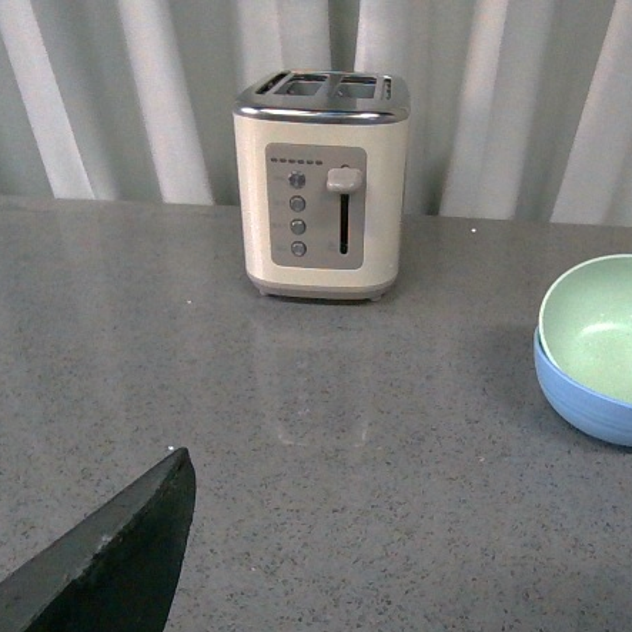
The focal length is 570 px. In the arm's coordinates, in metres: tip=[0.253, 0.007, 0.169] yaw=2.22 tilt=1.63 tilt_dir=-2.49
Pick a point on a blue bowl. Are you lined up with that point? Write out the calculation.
Blue bowl: pixel (604, 417)
Going straight down, the gripper lands: below the image
Gap right in the image ≈ 0.139 m
Gap up in the image ≈ 0.218 m
Image right, in the arm's axes = (cos(yaw), sin(yaw)) = (cos(2.22), sin(2.22)) = (-0.605, 0.797)
Image up, in the arm's axes = (-sin(yaw), cos(yaw)) = (-0.797, -0.605)
Move = gap right × image right + gap up × image up = 0.139 × (-0.605, 0.797) + 0.218 × (-0.797, -0.605) = (-0.258, -0.021) m
Goal = tip + move = (0.253, 0.007) + (-0.258, -0.021) = (-0.005, -0.014) m
Length of the move = √((-0.258)² + (-0.021)²) = 0.259 m
Lined up (within 0.02 m)? 0.259 ≥ 0.02, so no
